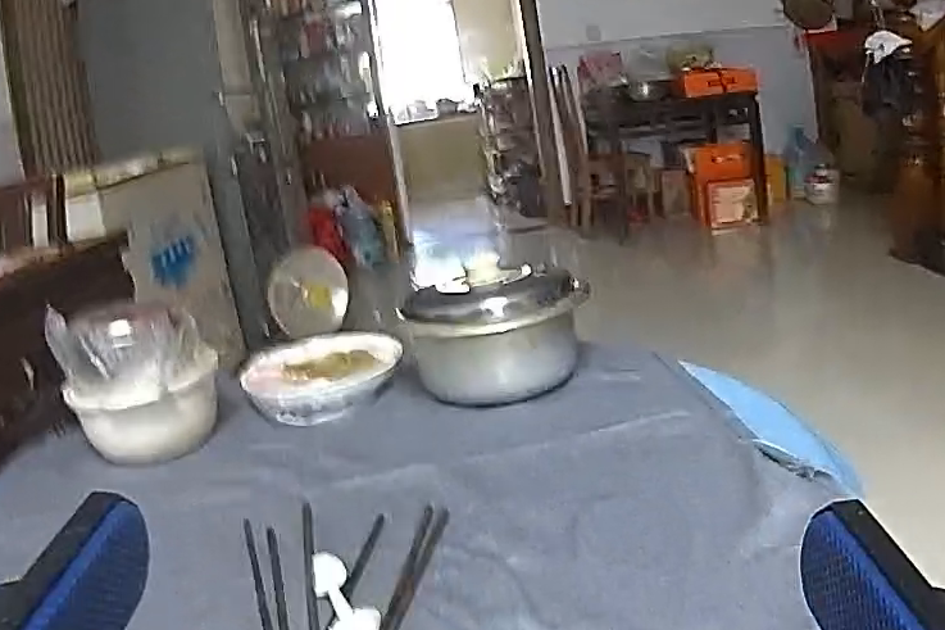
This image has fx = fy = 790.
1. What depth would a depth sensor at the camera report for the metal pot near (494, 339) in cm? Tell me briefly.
Around 79 cm.
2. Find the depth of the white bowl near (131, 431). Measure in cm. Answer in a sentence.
It's roughly 76 cm from the lens.
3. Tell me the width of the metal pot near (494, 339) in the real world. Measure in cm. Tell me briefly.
Around 17 cm across.
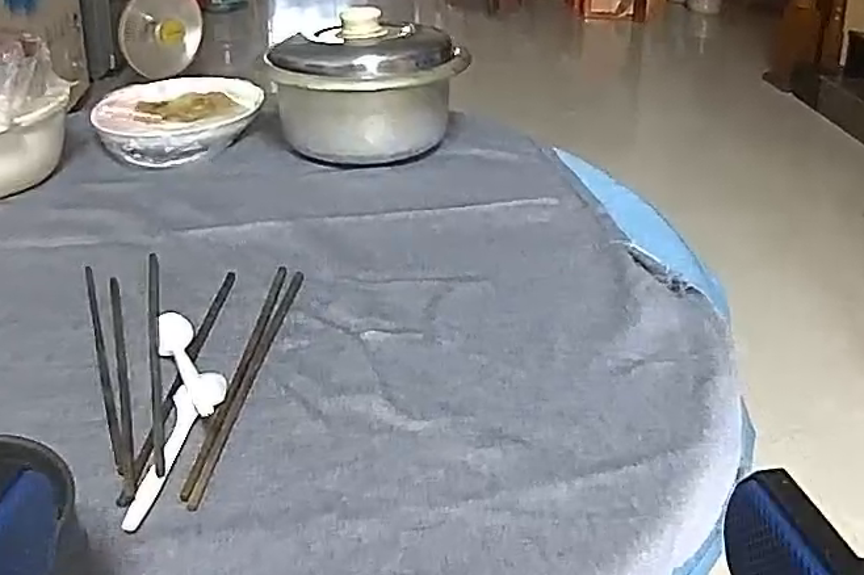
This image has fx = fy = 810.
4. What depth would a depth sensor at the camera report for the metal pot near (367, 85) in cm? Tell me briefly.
Around 75 cm.
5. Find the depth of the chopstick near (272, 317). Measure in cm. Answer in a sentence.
It's roughly 57 cm from the lens.
